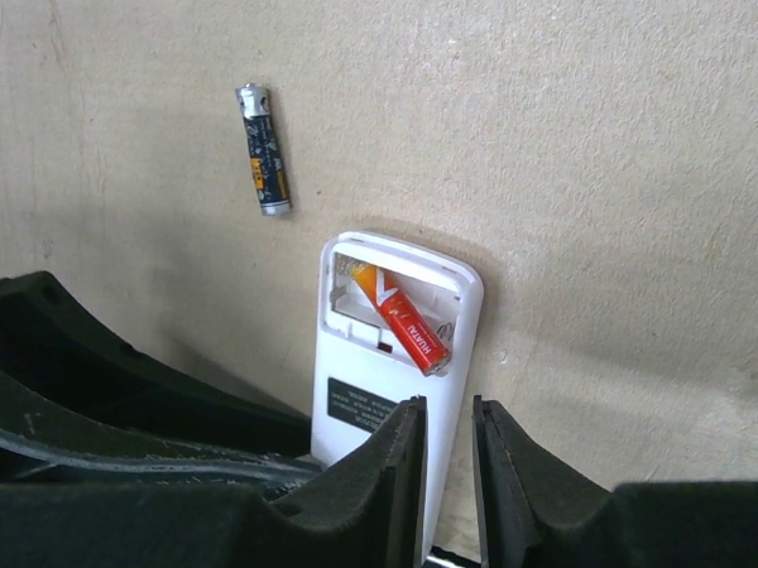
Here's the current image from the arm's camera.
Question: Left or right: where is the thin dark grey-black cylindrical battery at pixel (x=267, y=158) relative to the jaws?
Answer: Should be left.

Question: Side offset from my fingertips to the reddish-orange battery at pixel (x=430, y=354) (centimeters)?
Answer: Around 0.6cm left.

